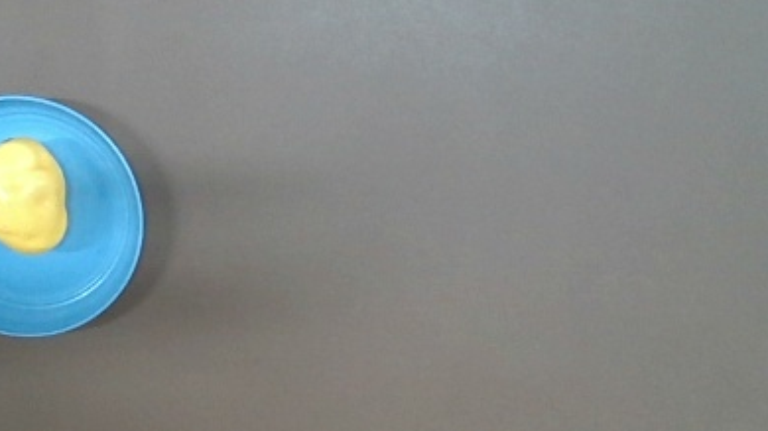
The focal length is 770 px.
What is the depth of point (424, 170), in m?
0.616
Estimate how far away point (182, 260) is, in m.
0.633
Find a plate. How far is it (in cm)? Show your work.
Position in the image: (14, 296)
Endpoints: (21, 97), (21, 335)
Span in the image = 335 - 97 = 238 px
Real span ≈ 19.4 cm
Distance from the camera = focal length × real span / span in the image = 770 × 19.4 / 238 = 62.8 cm
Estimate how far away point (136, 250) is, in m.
0.609
